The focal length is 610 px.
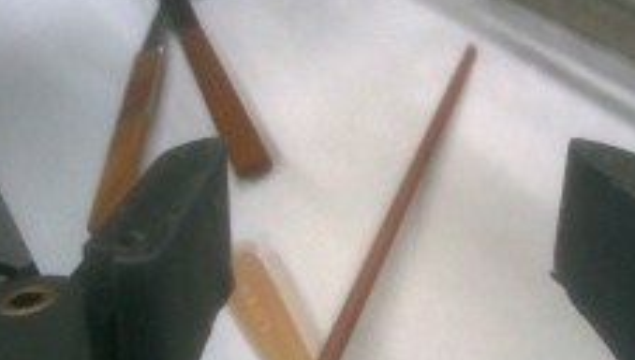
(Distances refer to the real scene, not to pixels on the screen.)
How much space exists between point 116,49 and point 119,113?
5.8 centimetres

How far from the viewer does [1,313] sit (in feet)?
0.214

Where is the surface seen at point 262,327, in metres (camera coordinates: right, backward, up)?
(-0.019, -0.223, -0.052)

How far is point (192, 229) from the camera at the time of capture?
79mm

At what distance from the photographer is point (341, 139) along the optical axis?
0.264 m

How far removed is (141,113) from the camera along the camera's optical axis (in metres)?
0.290

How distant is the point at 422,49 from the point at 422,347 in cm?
13.3

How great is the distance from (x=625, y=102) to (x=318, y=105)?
0.128 metres

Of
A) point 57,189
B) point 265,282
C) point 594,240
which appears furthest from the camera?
point 57,189

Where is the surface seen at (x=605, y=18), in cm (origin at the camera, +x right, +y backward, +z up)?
(11.2, -23.0, 6.3)

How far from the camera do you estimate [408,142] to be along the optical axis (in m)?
0.254

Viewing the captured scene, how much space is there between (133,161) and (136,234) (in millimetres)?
218

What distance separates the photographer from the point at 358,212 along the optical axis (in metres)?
0.246

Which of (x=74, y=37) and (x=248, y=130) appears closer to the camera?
(x=248, y=130)

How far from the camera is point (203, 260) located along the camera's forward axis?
84 millimetres

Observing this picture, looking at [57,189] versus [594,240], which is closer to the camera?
[594,240]

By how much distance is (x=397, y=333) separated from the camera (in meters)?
0.219

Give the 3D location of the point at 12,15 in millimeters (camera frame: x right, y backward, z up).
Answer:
(-185, -371, 100)

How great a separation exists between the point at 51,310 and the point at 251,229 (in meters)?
0.191

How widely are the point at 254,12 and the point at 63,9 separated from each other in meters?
0.127

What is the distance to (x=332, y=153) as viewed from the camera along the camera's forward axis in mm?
262

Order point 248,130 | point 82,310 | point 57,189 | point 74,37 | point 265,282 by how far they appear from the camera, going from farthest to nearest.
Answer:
point 74,37
point 57,189
point 248,130
point 265,282
point 82,310

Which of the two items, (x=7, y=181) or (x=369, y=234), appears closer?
(x=369, y=234)
